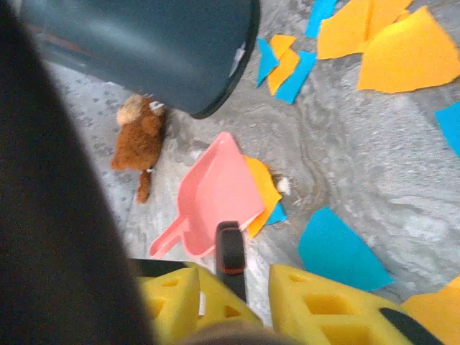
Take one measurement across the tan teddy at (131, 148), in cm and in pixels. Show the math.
Physical span ≈ 9.7 cm
Endpoints: (116, 146), (160, 152)
Span in pixels = √((160 - 116)² + (152 - 146)²) = 44 px
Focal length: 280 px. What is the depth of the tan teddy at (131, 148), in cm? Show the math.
Distance from the camera = focal length × physical span / span in pixels = 280 × 9.7 / 44 = 61.7 cm
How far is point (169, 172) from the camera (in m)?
0.558
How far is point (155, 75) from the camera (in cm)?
38.5
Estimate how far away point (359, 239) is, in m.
0.211
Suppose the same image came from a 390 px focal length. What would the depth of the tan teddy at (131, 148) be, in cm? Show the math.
Distance from the camera = focal length × physical span / span in pixels = 390 × 9.7 / 44 = 86.0 cm
